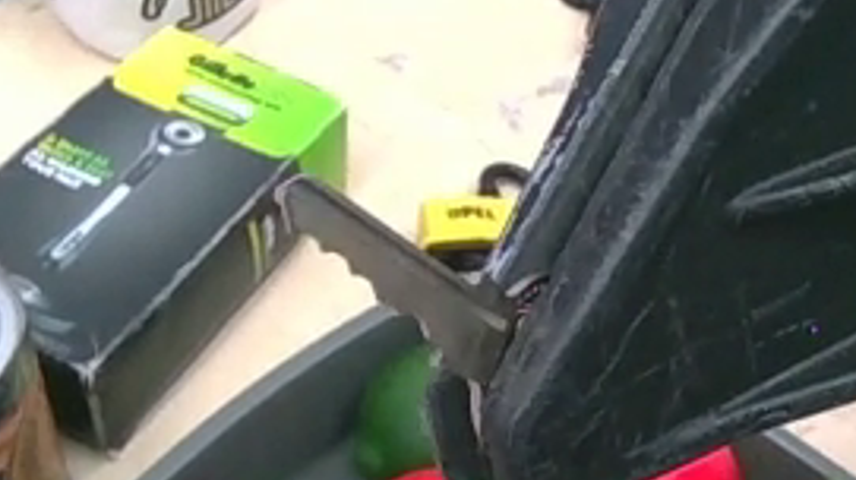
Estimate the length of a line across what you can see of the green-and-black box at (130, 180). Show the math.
Physical size ~ 11.5 cm
Opposite edges: (69, 106), (238, 311)
Apparent size = sqrt((238 - 69)**2 + (311 - 106)**2) = 266 px
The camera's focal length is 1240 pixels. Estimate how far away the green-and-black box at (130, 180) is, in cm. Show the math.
Distance = focal length * physical size / apparent size = 1240 * 11.5 / 266 = 53.6 cm
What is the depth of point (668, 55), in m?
0.131
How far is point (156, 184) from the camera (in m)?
0.504
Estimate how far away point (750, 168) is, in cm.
12.4
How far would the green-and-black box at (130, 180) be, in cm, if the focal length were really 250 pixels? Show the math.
Distance = focal length * physical size / apparent size = 250 * 11.5 / 266 = 10.8 cm
